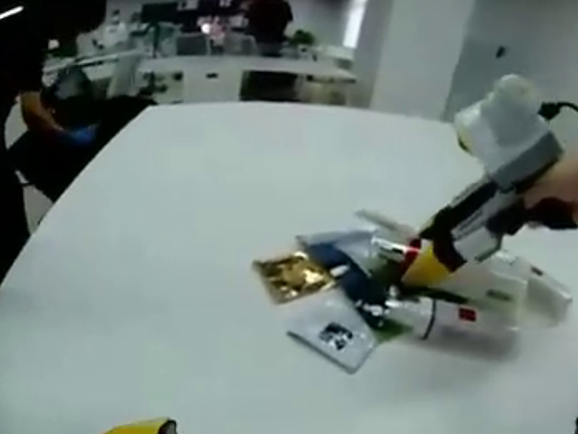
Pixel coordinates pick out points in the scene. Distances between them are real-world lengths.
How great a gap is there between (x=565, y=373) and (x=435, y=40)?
2.903m

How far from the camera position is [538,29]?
2115mm

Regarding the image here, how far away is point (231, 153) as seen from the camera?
0.623 meters

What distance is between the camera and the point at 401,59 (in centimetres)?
254.1

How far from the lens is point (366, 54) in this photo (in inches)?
107.49

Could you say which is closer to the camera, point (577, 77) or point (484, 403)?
point (484, 403)

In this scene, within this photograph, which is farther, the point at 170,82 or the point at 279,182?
the point at 170,82

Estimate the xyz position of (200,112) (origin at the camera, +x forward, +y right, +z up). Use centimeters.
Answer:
(91.7, -25.1, 28.8)

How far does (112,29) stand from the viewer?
4.271m

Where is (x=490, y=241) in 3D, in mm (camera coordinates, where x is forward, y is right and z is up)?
(237, 153, -16)

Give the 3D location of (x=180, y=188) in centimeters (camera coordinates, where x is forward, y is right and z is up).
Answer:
(48.7, -15.6, 4.3)

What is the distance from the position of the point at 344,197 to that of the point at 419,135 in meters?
0.524

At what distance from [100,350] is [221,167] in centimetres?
37.4

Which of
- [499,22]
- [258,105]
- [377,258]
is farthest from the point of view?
[499,22]

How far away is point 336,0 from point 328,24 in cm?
46.5

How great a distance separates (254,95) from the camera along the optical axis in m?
3.258

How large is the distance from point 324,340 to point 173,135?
60.1 centimetres

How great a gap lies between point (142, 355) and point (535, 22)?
3.377 meters

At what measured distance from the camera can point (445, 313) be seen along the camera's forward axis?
0.829 ft

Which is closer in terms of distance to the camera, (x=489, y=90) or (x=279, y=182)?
(x=279, y=182)

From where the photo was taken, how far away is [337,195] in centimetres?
49.7

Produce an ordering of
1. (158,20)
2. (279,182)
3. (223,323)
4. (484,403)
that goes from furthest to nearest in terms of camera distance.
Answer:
(158,20)
(279,182)
(223,323)
(484,403)

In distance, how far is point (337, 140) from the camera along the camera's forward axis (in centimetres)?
75.2
